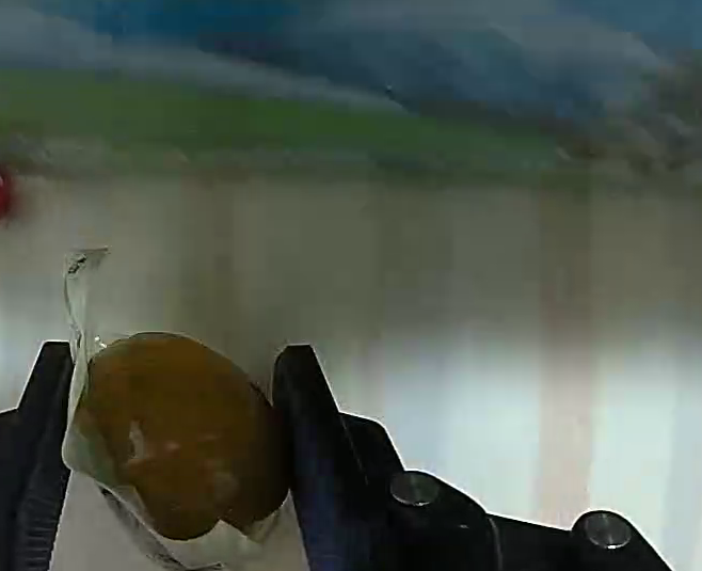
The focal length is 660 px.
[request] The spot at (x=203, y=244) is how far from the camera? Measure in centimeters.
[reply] Roughly 12.1 cm.
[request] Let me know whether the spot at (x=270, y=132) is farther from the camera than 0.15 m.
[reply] No.
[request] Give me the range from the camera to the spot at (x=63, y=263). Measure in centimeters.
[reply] Roughly 12.1 cm.
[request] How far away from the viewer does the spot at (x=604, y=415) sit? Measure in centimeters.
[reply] Roughly 12.1 cm.
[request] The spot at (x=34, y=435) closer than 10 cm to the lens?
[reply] Yes.
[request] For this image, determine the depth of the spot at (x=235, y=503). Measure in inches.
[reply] Roughly 3.7 in.
